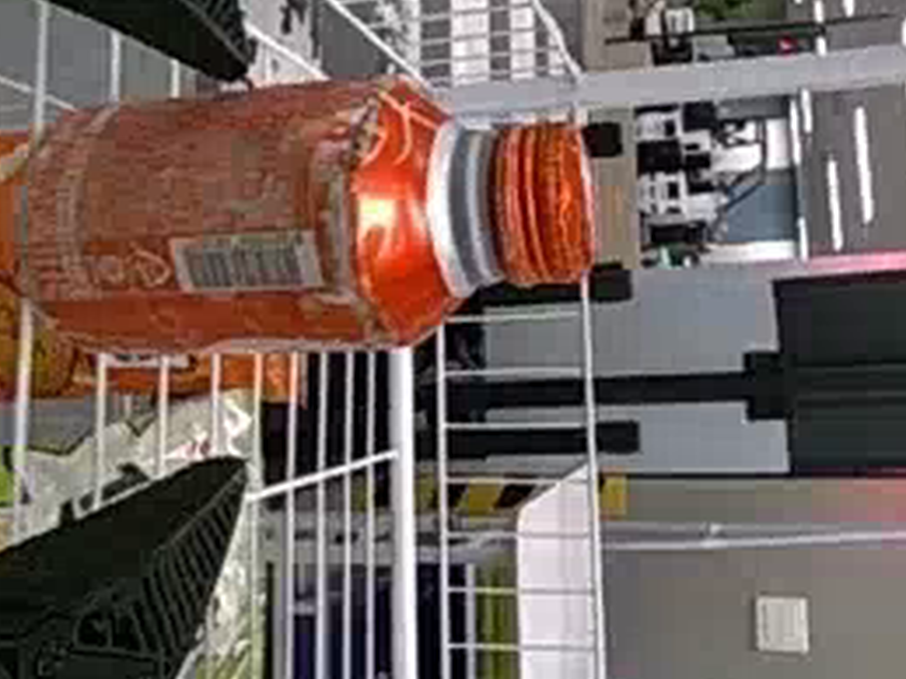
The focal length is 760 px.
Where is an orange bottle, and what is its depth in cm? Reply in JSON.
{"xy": [281, 218], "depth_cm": 15.3}
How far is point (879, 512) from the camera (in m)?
1.821
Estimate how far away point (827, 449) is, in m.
1.266
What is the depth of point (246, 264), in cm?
15.7
